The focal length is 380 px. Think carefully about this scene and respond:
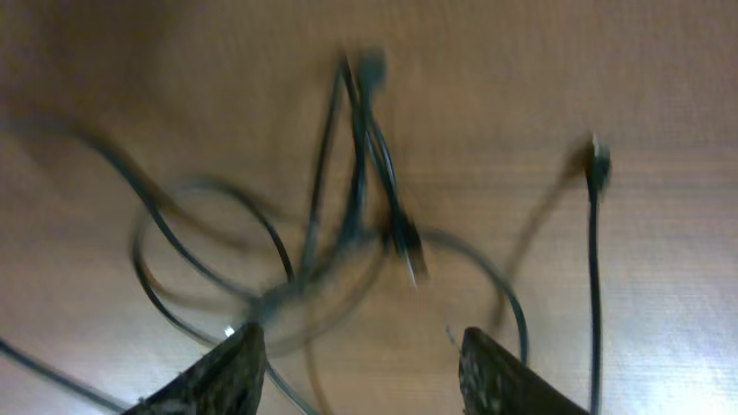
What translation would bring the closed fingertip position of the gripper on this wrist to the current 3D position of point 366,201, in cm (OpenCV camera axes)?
(0.0, -3.8, 10.3)

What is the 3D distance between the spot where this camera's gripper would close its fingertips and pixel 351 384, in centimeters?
12.2

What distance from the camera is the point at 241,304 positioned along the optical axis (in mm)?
210

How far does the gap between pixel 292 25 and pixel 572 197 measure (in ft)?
0.561

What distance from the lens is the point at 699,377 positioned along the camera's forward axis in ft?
0.569

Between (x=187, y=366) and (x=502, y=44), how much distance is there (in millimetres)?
246

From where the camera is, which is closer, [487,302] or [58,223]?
[487,302]

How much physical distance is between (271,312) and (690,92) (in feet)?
0.770

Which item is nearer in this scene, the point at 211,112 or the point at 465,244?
the point at 465,244

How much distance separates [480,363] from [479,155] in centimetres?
12.9

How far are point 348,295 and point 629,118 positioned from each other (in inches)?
6.44

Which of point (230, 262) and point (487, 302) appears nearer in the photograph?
point (487, 302)

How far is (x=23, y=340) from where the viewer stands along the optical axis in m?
0.233

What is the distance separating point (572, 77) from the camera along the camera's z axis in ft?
0.594

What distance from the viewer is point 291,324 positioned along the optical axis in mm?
205

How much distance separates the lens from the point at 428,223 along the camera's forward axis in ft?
0.633

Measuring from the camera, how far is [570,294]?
0.182 m

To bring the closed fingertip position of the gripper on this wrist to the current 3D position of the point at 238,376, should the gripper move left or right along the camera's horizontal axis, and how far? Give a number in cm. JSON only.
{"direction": "left", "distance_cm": 2.6}

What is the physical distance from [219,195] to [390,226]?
9.8 centimetres

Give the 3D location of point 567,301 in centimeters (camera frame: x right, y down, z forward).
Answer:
(9.9, 4.7, 18.2)

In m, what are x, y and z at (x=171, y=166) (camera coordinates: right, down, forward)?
(-0.113, -0.023, 0.216)

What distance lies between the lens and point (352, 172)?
199 mm

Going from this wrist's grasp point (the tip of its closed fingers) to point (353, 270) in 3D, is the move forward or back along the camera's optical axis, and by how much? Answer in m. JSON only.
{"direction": "forward", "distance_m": 0.105}

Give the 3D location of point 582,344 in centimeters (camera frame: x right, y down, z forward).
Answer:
(10.6, 6.7, 18.2)

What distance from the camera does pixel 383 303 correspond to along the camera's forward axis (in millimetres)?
197
